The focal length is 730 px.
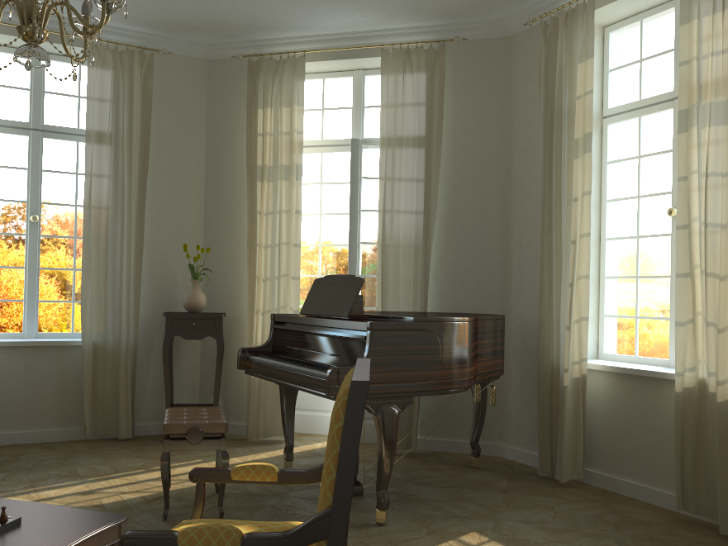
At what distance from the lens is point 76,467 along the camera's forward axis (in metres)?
5.33

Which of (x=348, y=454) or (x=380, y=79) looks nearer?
(x=348, y=454)

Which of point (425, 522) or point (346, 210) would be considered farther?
point (346, 210)

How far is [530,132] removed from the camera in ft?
19.3

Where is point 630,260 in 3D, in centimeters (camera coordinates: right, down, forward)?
(194, -9, 535)

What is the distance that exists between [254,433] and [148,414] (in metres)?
1.01

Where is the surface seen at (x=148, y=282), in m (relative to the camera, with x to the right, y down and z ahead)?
(-1.95, 0.08, 6.63)

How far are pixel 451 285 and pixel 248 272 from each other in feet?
5.93

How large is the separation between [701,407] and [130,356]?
4527 mm

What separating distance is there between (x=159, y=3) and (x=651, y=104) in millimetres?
3856

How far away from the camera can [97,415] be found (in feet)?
20.7

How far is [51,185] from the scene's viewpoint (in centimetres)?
655

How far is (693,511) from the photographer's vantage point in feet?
14.2

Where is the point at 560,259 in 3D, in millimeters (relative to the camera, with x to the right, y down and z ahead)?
(1432, -96, 5342)

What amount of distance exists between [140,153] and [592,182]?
12.6 feet

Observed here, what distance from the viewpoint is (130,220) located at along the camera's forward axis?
6.38 meters

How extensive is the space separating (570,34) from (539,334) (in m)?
2.16

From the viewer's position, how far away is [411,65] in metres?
6.18

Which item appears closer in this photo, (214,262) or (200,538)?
(200,538)

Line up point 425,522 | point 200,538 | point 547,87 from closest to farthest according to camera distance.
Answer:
point 200,538 < point 425,522 < point 547,87

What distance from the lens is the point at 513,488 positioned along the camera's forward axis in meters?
5.01

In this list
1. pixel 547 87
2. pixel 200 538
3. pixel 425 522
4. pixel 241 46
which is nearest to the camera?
pixel 200 538

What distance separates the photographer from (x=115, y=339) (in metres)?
6.31
